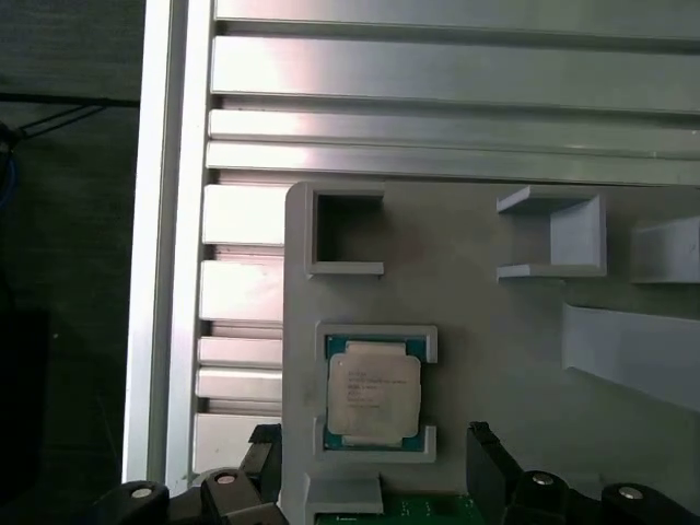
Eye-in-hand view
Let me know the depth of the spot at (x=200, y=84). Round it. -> 0.23 metres
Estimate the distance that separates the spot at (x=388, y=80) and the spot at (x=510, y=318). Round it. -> 0.14 metres
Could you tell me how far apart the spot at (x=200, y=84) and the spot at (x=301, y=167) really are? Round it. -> 0.07 metres
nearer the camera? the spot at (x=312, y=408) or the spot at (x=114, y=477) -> the spot at (x=312, y=408)
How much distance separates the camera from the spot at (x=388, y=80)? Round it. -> 0.23 metres
